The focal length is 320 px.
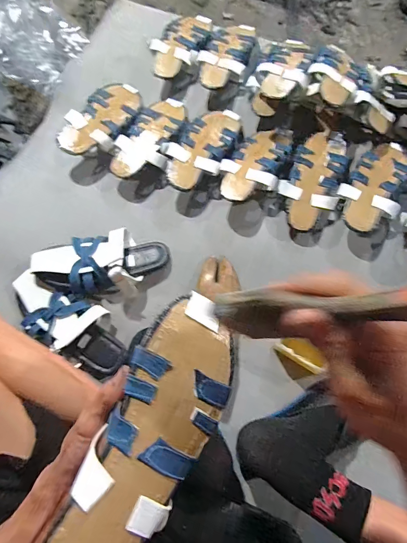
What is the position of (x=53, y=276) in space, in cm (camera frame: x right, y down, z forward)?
(-27.1, 0.9, 58.2)

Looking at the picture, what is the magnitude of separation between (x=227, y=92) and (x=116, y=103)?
0.252m

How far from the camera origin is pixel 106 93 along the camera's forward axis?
2.325 ft

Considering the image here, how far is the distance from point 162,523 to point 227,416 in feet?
1.060

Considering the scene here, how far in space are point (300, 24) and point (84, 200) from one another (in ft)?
2.297

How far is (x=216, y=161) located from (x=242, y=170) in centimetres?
6.1

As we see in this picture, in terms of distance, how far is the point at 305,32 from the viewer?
80.4cm

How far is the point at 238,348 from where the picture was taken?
1.993 ft

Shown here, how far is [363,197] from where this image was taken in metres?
0.639

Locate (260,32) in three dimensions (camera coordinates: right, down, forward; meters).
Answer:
(0.145, -0.608, 0.822)

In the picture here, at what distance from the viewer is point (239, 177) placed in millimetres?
631

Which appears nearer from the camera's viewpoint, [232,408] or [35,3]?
[232,408]

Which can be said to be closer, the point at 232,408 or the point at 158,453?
the point at 158,453

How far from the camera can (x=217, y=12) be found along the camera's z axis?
833 mm

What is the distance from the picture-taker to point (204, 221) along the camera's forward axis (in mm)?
675

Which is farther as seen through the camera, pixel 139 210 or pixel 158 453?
pixel 139 210

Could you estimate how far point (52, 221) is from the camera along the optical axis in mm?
657

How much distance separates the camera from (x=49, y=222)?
0.656 m

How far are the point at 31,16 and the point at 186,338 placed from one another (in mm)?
941

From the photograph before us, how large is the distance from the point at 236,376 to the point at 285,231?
29.9cm

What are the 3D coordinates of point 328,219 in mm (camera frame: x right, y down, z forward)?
(256, -107, 660)

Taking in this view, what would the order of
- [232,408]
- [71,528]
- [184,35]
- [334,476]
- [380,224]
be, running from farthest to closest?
[184,35]
[380,224]
[232,408]
[334,476]
[71,528]

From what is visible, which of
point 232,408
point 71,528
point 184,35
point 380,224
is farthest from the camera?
point 184,35
